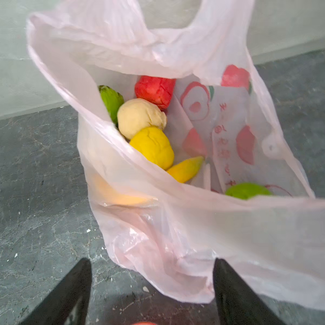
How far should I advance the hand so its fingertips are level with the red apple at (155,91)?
That'd be 26.9 centimetres.
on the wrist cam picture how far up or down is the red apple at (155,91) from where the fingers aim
A correction of 4.8 centimetres up.
